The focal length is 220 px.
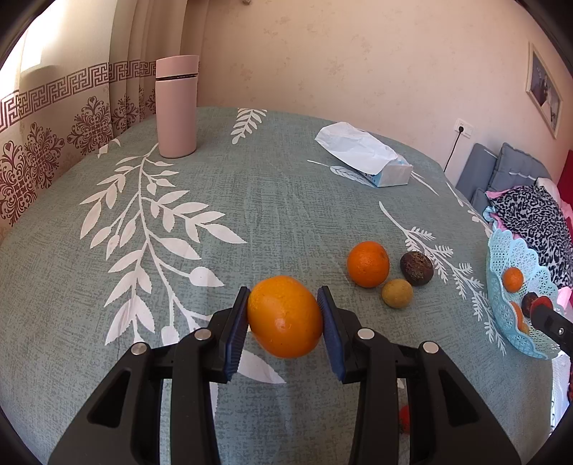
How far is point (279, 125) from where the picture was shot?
1.334ft

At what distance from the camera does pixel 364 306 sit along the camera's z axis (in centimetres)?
16.6

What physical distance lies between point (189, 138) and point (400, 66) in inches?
43.41

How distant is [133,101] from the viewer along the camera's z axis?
14.71 inches

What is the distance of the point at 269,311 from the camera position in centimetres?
9.6

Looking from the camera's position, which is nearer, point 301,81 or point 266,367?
point 266,367

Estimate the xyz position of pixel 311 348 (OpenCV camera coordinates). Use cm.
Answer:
(1.3, 5.5, 9.7)

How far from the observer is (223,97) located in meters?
0.852

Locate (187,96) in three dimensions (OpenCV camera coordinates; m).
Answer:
(-0.136, -0.199, 0.245)

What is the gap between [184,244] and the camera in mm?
180

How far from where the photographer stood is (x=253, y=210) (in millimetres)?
227

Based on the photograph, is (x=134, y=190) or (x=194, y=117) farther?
(x=194, y=117)

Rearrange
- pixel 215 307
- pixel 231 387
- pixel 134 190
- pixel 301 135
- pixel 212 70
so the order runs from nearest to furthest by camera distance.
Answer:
pixel 231 387 < pixel 215 307 < pixel 134 190 < pixel 301 135 < pixel 212 70

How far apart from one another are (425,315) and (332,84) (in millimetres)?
1034

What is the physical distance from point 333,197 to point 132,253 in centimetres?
23.0

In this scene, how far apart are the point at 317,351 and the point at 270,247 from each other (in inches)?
3.90

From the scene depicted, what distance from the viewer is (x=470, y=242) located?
26.3 centimetres

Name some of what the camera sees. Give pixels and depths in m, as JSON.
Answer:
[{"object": "pink tumbler", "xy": [176, 106], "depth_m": 0.244}, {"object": "tissue pack", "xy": [365, 154], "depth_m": 0.295}]
